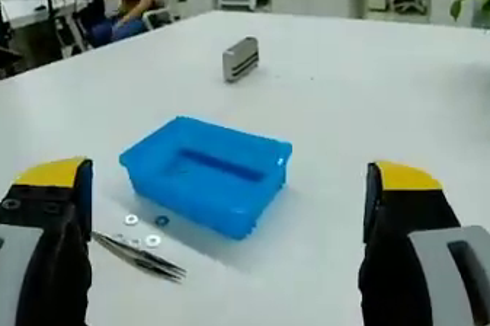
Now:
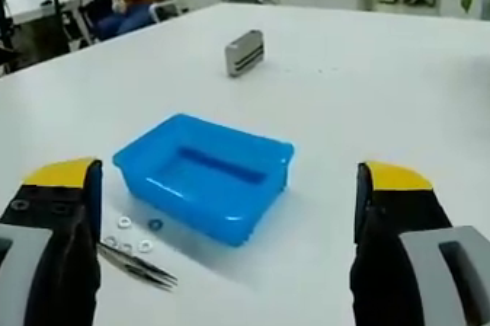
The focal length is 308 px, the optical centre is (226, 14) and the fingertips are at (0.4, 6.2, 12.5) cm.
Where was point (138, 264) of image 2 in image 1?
[146, 258]
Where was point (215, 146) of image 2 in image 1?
[217, 146]
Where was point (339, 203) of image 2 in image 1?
[337, 200]
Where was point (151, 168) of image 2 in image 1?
[156, 167]
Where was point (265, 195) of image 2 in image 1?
[265, 192]
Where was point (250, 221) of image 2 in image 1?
[252, 216]
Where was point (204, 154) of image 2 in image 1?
[206, 155]
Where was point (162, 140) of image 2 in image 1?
[165, 141]
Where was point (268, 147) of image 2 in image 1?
[267, 147]
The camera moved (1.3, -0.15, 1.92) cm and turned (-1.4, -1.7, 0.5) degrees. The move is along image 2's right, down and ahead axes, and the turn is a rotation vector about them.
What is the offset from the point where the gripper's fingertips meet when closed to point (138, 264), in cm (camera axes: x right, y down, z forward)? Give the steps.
Same point in image 1: (146, 258)
Lens distortion: too large to triangulate
Depth by eye ≈ 20.4 cm
Right of the camera ≈ -8.1 cm
Down from the camera ≈ 22.8 cm
Offset = (right, down, depth) - fingertips = (-8.1, 22.8, 20.4) - (0.4, 6.2, 12.5) = (-8.5, 16.6, 7.9) cm
Is that point where the fingertips would close? no
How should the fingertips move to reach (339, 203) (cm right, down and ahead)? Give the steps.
Same point in image 1: (337, 200)
Lens distortion: too large to triangulate
Depth by eye ≈ 26.7 cm
Right of the camera ≈ 12.0 cm
Down from the camera ≈ 20.0 cm
Offset = (right, down, depth) - fingertips = (12.0, 20.0, 26.7) - (0.4, 6.2, 12.5) = (11.6, 13.8, 14.2) cm
Is that point where the fingertips would close? no
